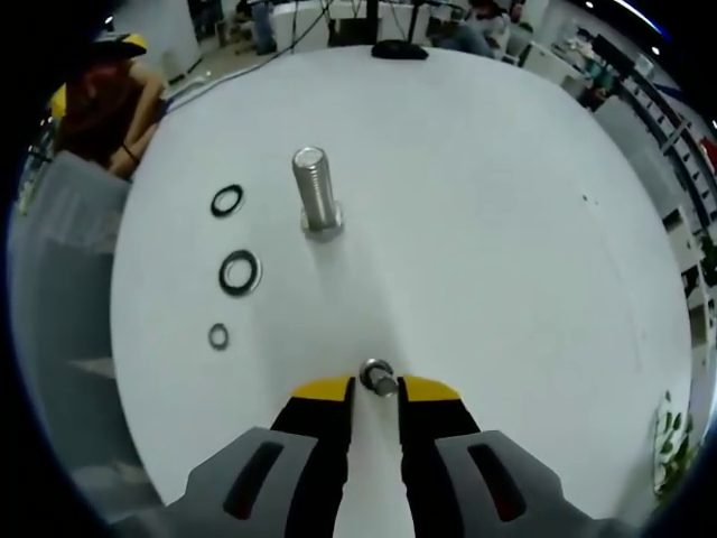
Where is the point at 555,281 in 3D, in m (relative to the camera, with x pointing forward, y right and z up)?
(0.163, 0.167, -0.008)

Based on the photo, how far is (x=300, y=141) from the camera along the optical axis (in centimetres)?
20.3

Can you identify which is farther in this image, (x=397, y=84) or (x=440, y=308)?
(x=397, y=84)

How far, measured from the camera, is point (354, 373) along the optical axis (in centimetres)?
13.7

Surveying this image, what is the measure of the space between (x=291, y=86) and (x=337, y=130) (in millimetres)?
149

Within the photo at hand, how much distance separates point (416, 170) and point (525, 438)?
0.243 metres

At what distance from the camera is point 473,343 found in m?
0.145

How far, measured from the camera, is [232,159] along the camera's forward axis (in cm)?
19.6

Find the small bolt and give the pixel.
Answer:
[380,378]

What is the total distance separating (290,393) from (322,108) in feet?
0.935

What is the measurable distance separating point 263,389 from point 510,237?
8.67 inches

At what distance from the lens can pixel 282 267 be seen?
15.9 centimetres

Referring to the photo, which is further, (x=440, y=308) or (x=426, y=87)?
(x=426, y=87)

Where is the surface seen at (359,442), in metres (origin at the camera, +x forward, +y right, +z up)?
(0.121, -0.005, -0.105)

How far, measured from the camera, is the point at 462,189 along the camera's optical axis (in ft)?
0.618

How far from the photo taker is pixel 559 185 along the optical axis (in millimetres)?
207

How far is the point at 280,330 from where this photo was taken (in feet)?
0.472

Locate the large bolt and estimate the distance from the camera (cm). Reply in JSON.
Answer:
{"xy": [316, 194], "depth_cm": 12.7}

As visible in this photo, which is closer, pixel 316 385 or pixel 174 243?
pixel 316 385
